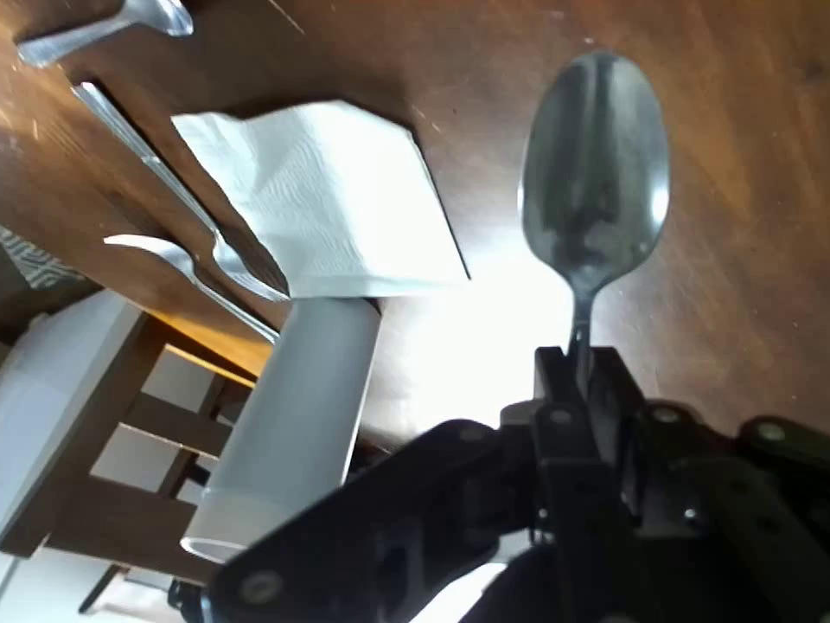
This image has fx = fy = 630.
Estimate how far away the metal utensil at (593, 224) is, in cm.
16.3
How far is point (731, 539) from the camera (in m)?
0.086
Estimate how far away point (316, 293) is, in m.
0.491
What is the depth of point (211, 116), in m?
0.364
